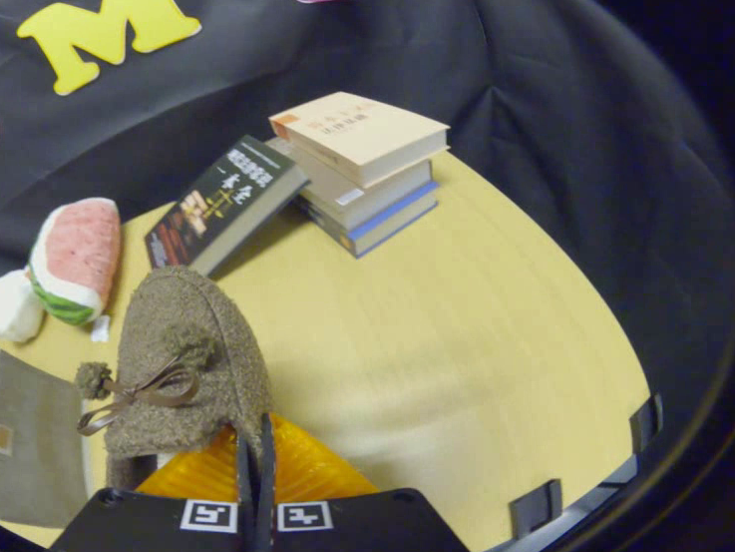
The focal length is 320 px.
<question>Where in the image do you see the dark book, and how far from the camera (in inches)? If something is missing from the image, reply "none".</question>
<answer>(x=223, y=202), 16 in</answer>
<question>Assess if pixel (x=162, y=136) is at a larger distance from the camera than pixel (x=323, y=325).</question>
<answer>Yes</answer>
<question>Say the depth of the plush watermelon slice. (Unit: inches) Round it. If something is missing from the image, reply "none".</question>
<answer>13 in</answer>
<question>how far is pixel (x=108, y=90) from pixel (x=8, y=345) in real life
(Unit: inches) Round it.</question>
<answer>27 in</answer>
